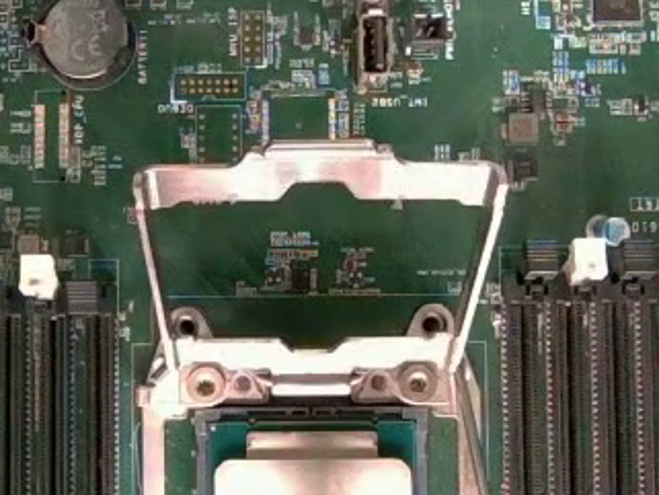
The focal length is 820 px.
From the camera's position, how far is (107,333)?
0.179 meters

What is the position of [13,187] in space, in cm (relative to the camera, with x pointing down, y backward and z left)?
(-1.4, -18.3, 7.3)

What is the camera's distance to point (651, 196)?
0.192m

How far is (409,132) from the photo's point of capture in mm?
189

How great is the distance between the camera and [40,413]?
17.8 centimetres

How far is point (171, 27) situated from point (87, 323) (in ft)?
0.232

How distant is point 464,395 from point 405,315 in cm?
2.2

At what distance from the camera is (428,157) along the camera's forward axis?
7.42 inches

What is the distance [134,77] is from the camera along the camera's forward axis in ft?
0.608

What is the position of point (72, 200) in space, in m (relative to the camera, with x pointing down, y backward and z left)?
(-0.011, -0.183, 0.059)

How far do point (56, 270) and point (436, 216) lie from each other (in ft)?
0.287

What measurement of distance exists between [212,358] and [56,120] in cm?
6.6

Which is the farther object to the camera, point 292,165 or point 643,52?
point 643,52

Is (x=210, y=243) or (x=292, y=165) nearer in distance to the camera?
(x=292, y=165)

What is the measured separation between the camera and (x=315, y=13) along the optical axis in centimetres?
18.8

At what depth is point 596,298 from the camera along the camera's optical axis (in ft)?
0.603

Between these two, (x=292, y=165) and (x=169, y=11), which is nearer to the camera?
(x=292, y=165)
